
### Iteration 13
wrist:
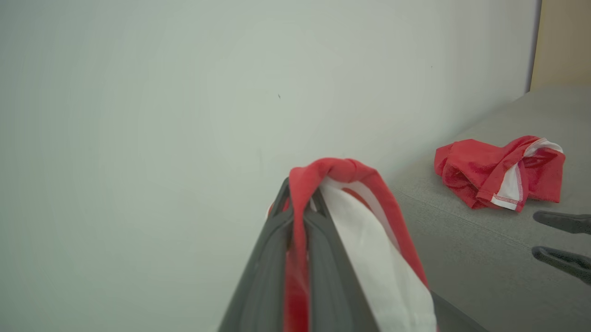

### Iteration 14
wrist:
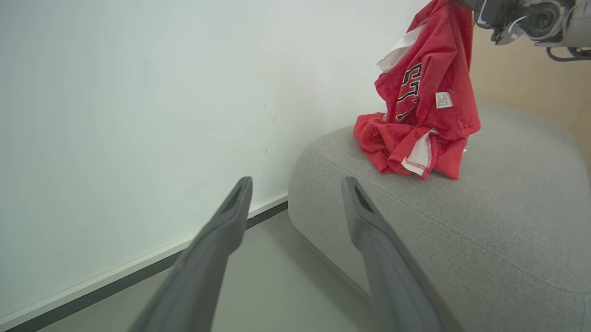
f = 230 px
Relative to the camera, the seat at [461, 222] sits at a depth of 324mm.
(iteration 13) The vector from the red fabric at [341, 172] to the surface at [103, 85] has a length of 422mm.
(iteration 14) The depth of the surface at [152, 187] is 441mm.
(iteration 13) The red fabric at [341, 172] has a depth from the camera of 119mm.
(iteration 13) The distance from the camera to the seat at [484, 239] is 383mm.
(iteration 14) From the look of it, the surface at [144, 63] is 350mm from the camera.
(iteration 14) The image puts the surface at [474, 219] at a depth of 321mm.
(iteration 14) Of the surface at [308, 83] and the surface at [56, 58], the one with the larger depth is the surface at [308, 83].
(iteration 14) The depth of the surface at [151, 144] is 409mm.
